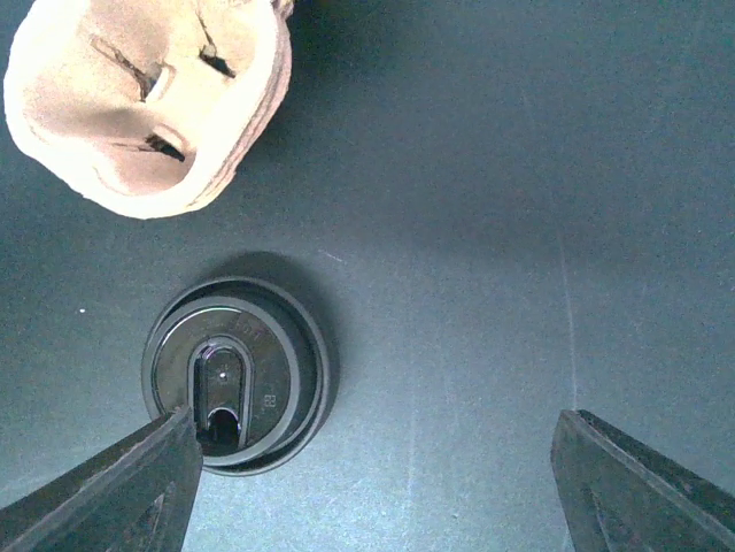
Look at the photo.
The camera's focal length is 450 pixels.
Q: Between point (x=363, y=478) and point (x=659, y=307), what's the distance? Answer in inches.
A: 6.0 in.
Q: Checking: how far is point (x=659, y=307) from my camera right now? Answer in inches.
A: 7.6 in.
Q: From where this photo was taken, how far away is point (x=187, y=291)? Answer in inches.
A: 8.0 in.
